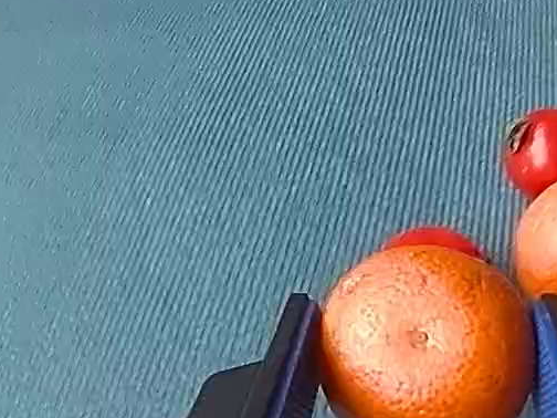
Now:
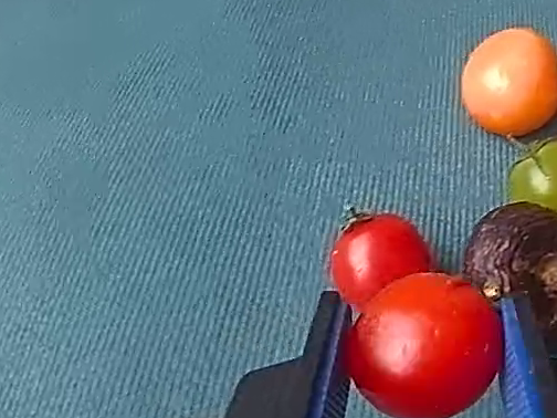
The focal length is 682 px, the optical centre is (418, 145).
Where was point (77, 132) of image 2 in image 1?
[222, 46]
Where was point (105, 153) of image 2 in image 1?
[254, 64]
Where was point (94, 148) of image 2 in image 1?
[242, 61]
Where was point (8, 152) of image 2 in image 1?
[148, 67]
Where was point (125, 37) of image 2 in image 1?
out of view
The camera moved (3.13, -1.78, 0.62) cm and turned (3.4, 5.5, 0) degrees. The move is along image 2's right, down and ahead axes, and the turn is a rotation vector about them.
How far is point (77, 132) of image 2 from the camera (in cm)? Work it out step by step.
Same point in image 1: (222, 46)
Lens distortion: too large to triangulate
Depth by eye ≈ 23.3 cm
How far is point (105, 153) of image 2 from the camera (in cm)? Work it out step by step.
Same point in image 1: (254, 64)
Lens distortion: too large to triangulate
Depth by eye ≈ 22.7 cm
